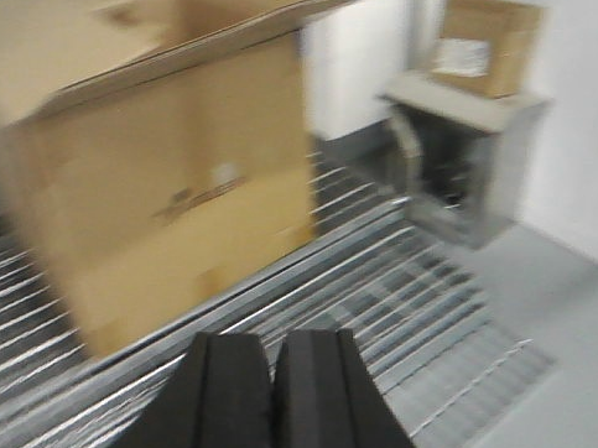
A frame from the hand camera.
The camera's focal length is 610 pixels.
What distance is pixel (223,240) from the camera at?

1100 millimetres

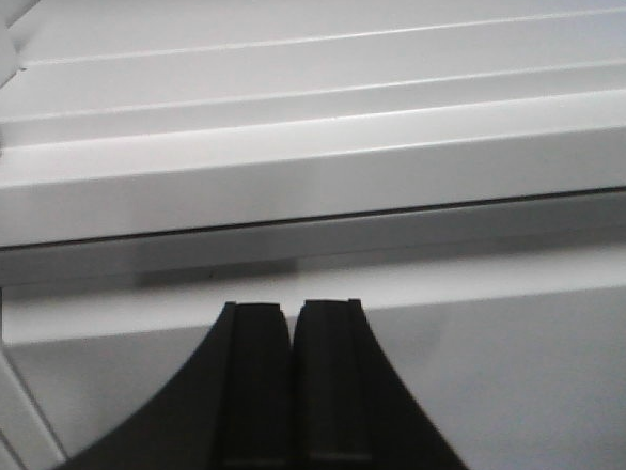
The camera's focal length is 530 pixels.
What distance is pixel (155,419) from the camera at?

77 millimetres

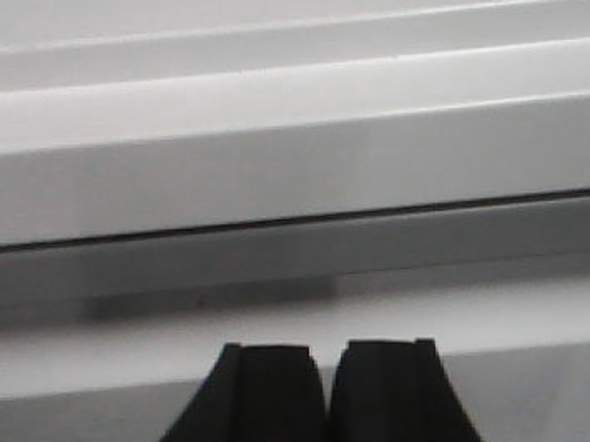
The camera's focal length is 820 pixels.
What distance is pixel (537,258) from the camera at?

206 millimetres

